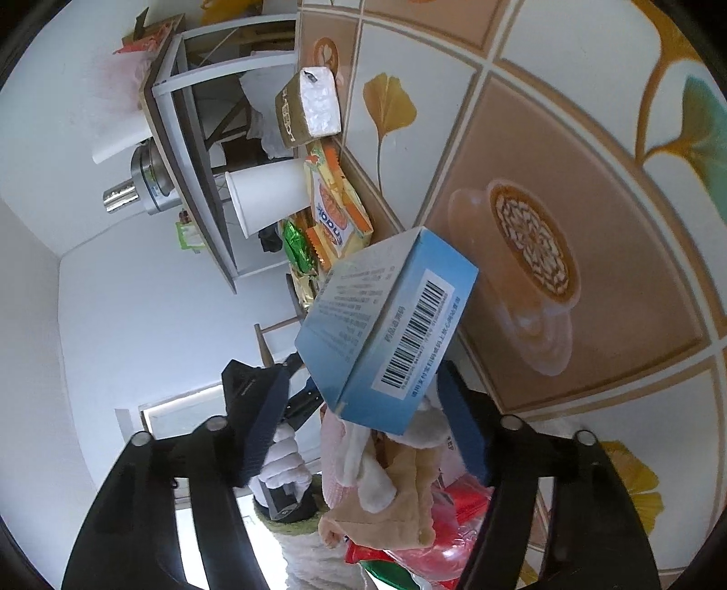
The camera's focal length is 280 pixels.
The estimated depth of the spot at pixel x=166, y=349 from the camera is 174.4 cm.
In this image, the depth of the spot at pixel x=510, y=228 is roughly 7.5 cm.
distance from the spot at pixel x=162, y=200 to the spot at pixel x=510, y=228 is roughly 110.5 cm
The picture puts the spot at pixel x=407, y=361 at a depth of 8.8 cm.
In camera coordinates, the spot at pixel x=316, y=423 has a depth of 191.4 cm.
